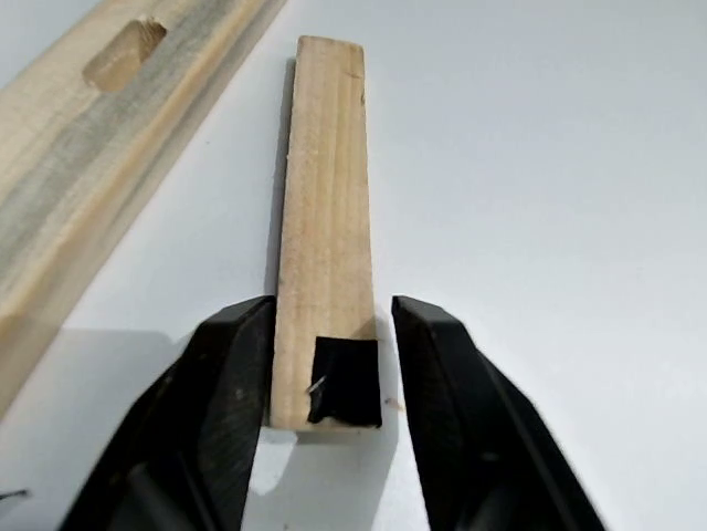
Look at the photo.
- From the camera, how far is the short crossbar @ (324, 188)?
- approximately 11.2 cm
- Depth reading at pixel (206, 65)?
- approximately 12.7 cm
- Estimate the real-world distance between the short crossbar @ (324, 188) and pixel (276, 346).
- approximately 5.5 cm
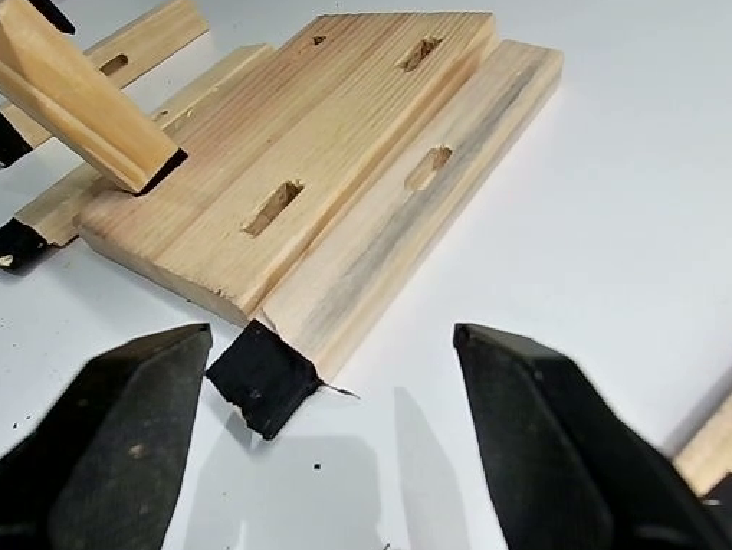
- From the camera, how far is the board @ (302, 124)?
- approximately 23.7 cm
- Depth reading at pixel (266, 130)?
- approximately 24.1 cm
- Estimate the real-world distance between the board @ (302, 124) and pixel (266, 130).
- approximately 2.1 cm
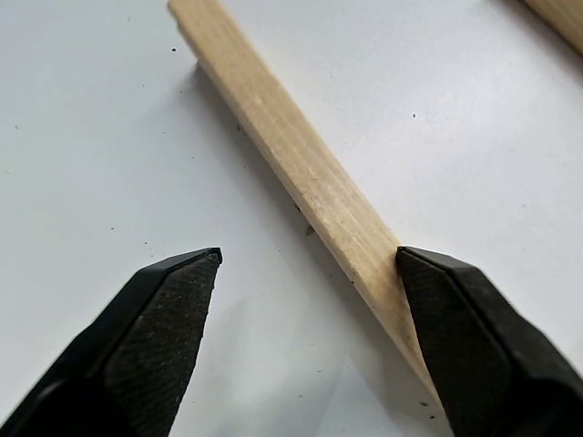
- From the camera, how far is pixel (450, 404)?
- approximately 6.7 cm
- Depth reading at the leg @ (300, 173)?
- approximately 10.8 cm
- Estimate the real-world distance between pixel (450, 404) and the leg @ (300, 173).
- approximately 8.5 cm
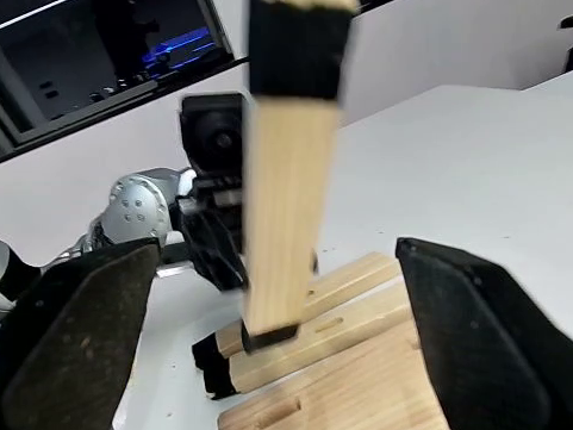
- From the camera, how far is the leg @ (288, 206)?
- approximately 12.2 cm
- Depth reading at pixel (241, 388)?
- approximately 32.0 cm
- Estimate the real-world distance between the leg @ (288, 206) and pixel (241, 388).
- approximately 25.6 cm
